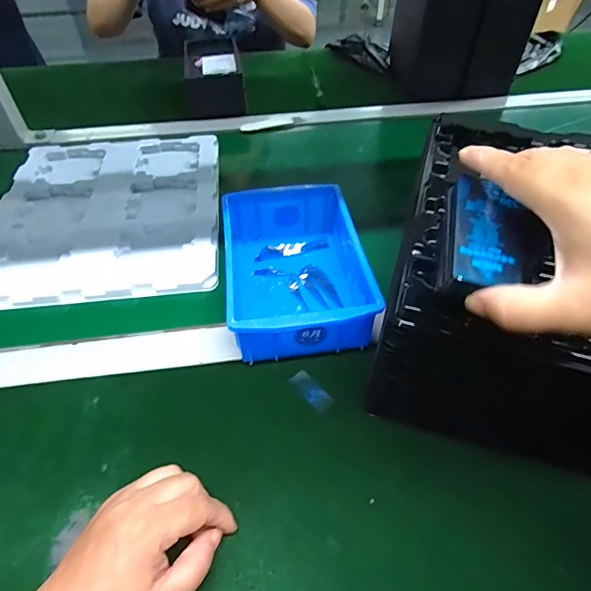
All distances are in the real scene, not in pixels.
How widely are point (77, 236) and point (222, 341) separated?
0.25m

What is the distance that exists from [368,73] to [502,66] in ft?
0.79

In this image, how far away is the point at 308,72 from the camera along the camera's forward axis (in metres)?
0.86

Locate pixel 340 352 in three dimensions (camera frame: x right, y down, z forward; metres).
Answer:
(0.042, 0.053, 0.401)

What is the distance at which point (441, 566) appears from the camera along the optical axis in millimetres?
290

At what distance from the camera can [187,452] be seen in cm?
34.4

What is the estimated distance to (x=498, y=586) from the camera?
281 mm

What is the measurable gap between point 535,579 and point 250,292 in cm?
33.0

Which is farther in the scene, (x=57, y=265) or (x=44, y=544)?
(x=57, y=265)

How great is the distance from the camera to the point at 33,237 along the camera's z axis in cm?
52.7

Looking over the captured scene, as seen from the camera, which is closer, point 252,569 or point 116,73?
point 252,569

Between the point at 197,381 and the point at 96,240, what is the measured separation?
24.1 centimetres

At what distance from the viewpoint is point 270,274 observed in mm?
472

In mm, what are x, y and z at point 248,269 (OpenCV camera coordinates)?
(-53, -30, 479)

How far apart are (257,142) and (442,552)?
601 millimetres

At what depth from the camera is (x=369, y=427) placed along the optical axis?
0.35m

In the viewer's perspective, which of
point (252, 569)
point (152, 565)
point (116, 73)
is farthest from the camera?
point (116, 73)

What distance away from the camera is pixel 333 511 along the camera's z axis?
311 millimetres

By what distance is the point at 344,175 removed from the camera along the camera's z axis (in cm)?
65.8

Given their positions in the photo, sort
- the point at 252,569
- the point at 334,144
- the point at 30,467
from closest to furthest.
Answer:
the point at 252,569 < the point at 30,467 < the point at 334,144

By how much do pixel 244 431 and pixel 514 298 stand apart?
0.790 ft

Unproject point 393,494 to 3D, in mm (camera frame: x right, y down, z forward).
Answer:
(73, 149, 321)

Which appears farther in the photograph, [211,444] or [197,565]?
[211,444]
